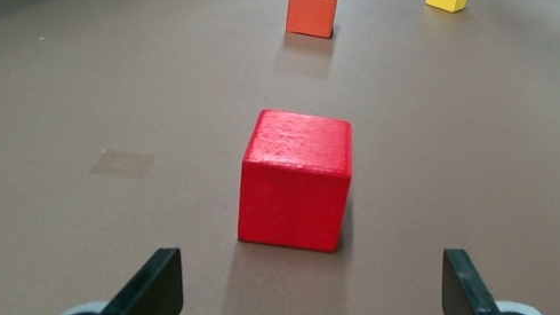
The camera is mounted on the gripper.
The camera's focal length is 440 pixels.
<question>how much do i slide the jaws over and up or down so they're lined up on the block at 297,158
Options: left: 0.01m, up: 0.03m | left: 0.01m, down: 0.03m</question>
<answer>left: 0.01m, up: 0.03m</answer>
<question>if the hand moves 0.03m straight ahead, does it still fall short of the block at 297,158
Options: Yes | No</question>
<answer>Yes</answer>
